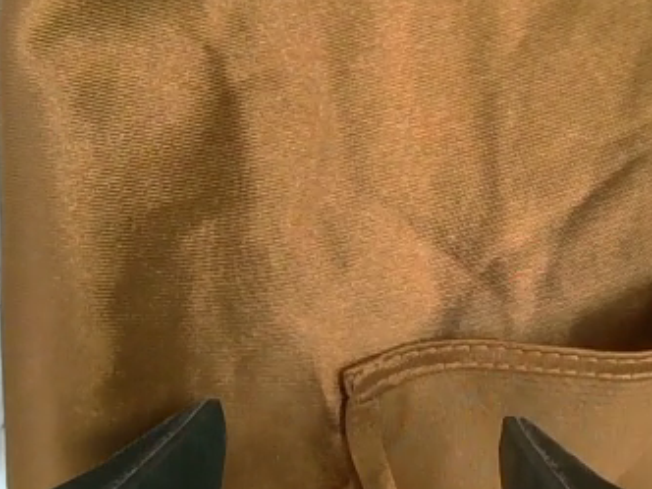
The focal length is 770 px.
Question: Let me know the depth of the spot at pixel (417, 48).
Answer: ~155 millimetres

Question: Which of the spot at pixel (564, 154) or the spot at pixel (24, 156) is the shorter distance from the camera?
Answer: the spot at pixel (24, 156)

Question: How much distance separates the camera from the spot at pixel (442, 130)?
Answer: ~160 millimetres

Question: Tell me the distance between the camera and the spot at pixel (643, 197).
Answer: ~177 millimetres

